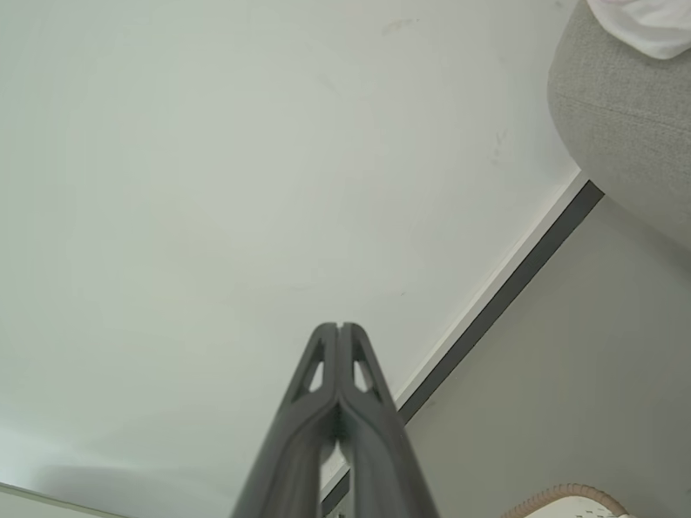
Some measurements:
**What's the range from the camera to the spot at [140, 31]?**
22.9 inches from the camera.

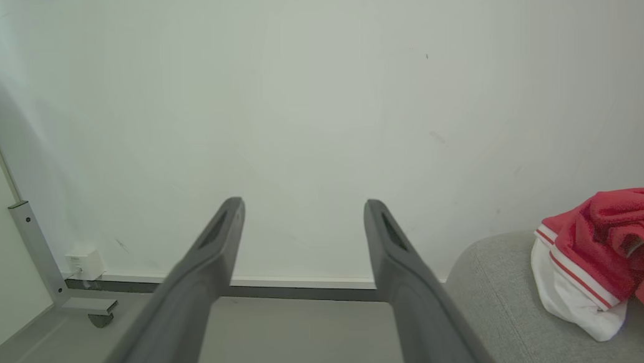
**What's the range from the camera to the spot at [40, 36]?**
27.7 inches from the camera.

